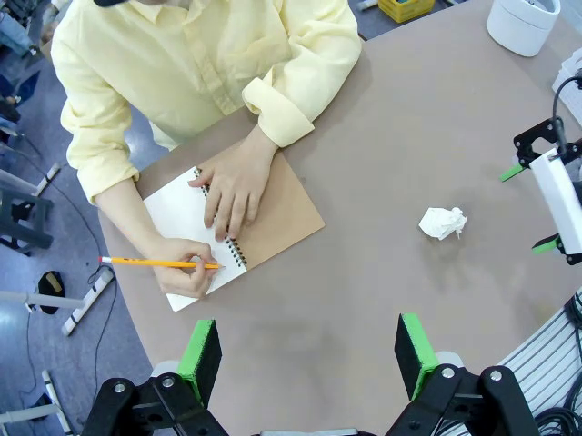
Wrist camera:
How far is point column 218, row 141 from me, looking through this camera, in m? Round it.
about 0.57 m

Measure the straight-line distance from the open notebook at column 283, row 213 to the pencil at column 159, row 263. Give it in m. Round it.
about 0.20 m

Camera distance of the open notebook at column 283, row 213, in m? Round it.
about 0.51 m

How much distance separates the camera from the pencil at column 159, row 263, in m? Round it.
about 0.46 m

